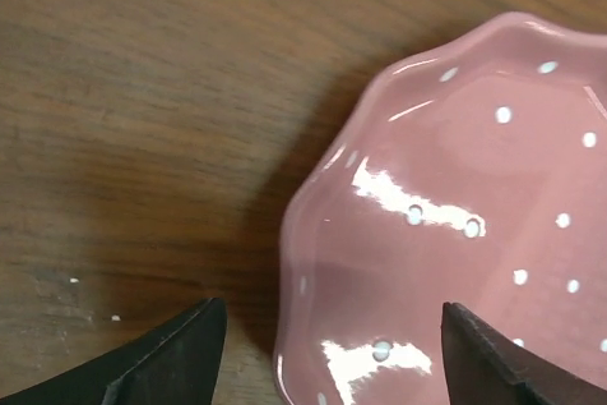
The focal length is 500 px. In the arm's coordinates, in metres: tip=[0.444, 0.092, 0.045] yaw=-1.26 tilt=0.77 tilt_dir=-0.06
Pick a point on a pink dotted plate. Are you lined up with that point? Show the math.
Pink dotted plate: at (513, 174)
Going straight down, the gripper lands at: (312, 295)
Offset right in the image ≈ 0.079 m
Offset up in the image ≈ 0.040 m
Image right, in the arm's axes = (cos(yaw), sin(yaw)) = (cos(-1.26), sin(-1.26)) = (0.306, -0.952)
Image up, in the arm's axes = (-sin(yaw), cos(yaw)) = (0.952, 0.306)
Move = offset right * image right + offset up * image up = 0.079 * (0.306, -0.952) + 0.040 * (0.952, 0.306) = (0.062, -0.063) m
New position = tip + move = (0.444, 0.092) + (0.062, -0.063) = (0.506, 0.029) m
Length of the move = sqrt(0.062^2 + (-0.063)^2) = 0.088 m
Lined up (within 0.02 m)? 0.088 >= 0.02, so no
